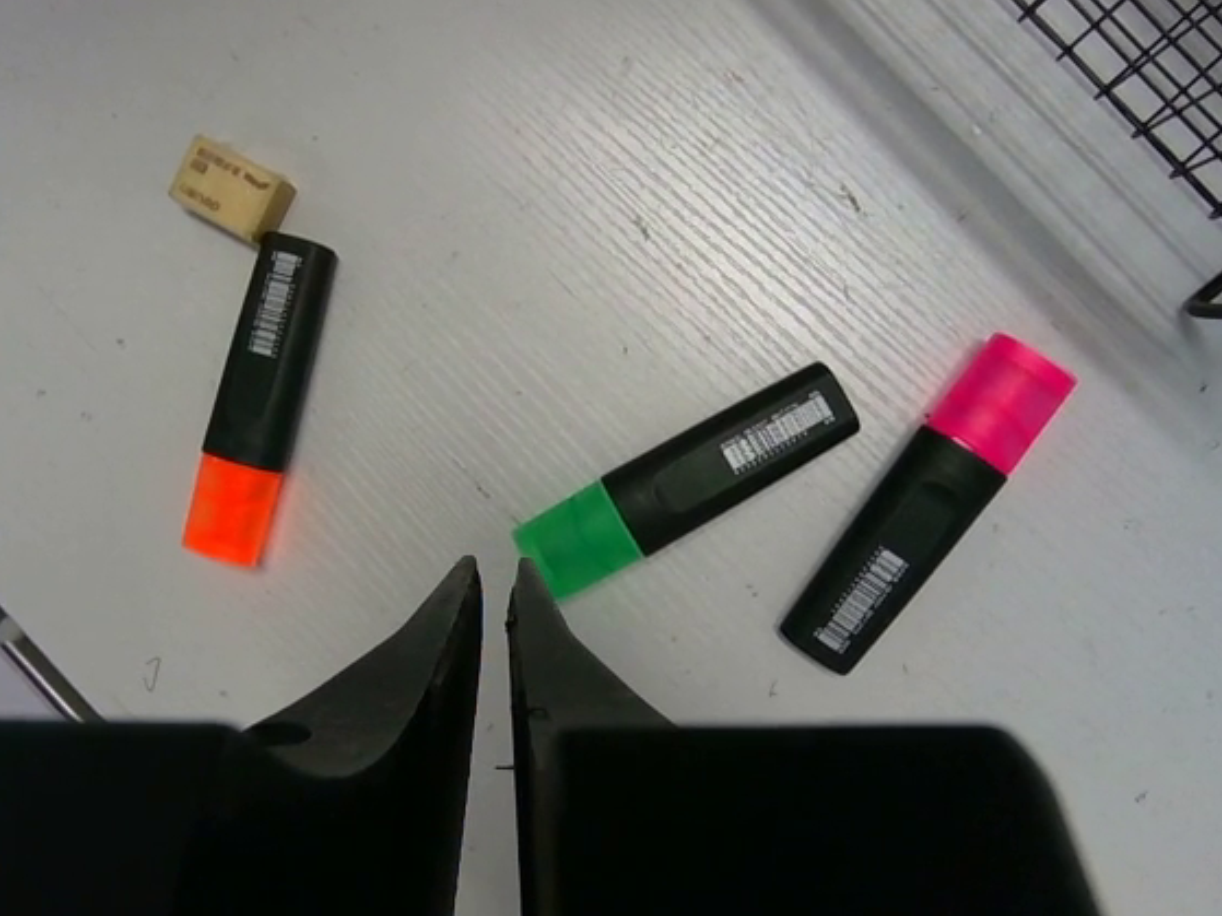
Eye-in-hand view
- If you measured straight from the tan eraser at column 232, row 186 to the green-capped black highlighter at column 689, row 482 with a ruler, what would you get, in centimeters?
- Around 16.8 cm.
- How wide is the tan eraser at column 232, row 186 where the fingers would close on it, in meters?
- Around 0.023 m.
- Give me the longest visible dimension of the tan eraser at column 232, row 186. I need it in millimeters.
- Around 36 mm.
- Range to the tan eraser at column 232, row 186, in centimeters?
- Around 26.7 cm.
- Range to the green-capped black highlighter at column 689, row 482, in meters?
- Around 0.249 m.
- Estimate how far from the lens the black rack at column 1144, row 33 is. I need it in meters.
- Around 0.234 m.
